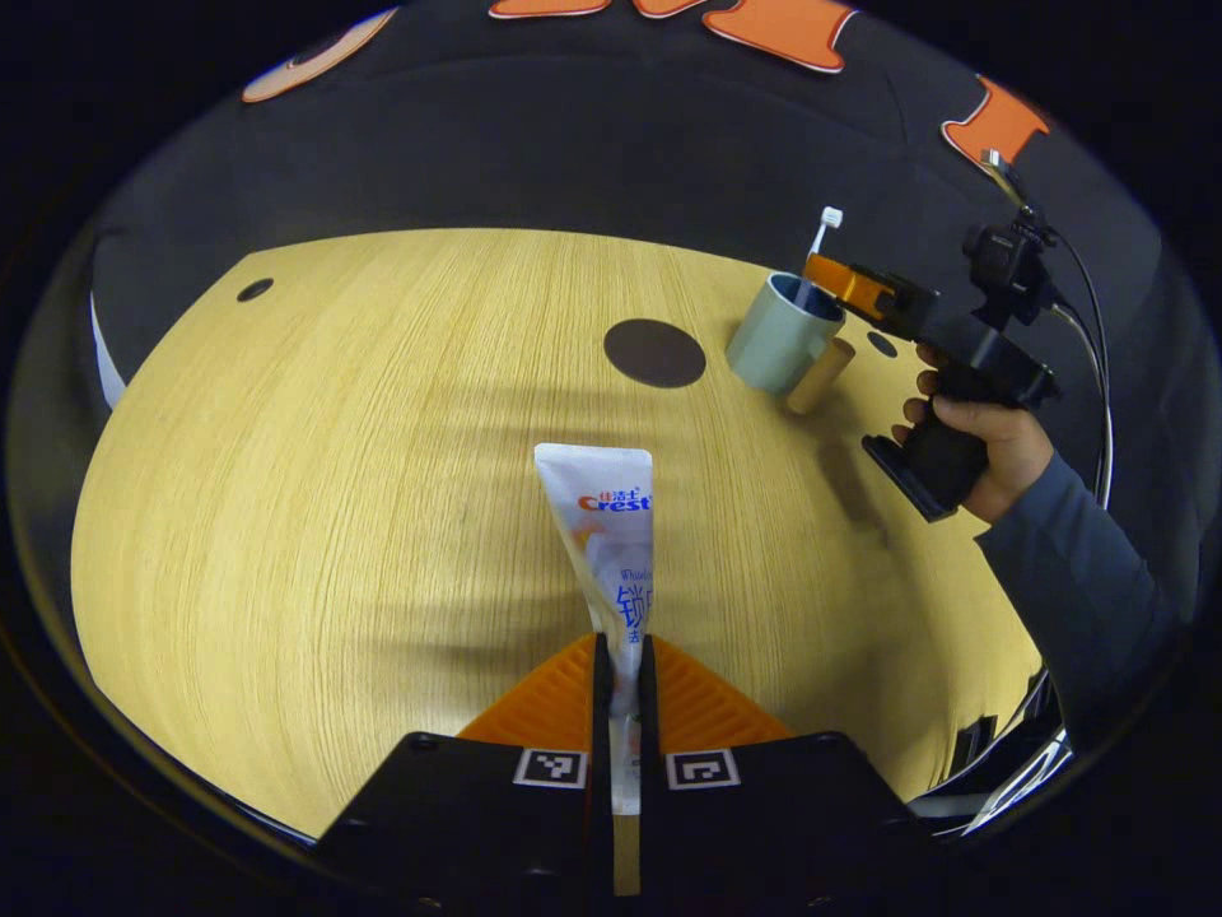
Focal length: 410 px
> Looking at this photo, what's the depth of the dark round coaster seen at 653,352? No need to be exact.
32 centimetres
> Wider than 3.5 centimetres? I mean the dark round coaster seen at 653,352.
yes
> Report the depth value at the cup seen at 794,341. No need to be exact.
27 centimetres
> What's the 3D distance the cup seen at 794,341 to the dark round coaster seen at 653,352? No need to be exact.
11 centimetres
